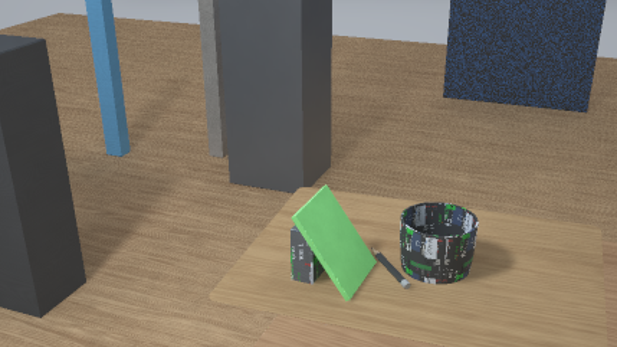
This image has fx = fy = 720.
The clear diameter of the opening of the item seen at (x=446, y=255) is 0.10 metres.
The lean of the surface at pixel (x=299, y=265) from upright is 0°.
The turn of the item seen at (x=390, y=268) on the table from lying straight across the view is 69°.
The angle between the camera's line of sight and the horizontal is 24°.
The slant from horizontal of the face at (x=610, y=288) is 0°.
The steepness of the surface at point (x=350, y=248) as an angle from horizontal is 54°.
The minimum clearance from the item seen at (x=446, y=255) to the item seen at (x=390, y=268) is 0.01 metres.
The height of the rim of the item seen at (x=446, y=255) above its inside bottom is 0.07 metres.
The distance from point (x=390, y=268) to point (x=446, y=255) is 0.08 metres.
